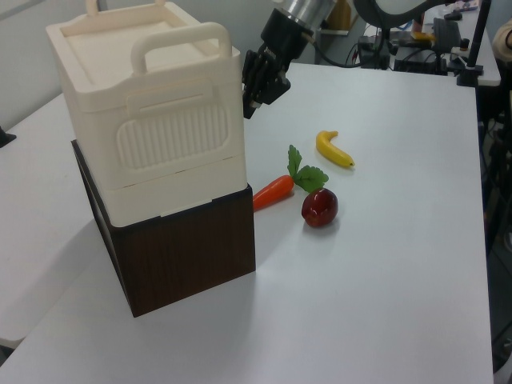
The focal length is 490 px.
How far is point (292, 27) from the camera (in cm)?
75.4
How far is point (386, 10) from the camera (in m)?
0.657
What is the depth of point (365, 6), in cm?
66.9
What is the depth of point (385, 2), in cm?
65.0
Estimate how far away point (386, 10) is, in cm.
65.7
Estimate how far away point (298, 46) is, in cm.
77.2
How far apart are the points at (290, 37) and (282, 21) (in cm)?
2.7
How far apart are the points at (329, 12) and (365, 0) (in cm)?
10.2
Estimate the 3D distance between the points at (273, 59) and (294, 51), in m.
0.038
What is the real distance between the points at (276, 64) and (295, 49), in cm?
3.8
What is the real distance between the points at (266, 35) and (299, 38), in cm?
5.3
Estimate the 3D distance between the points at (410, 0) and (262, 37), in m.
0.238
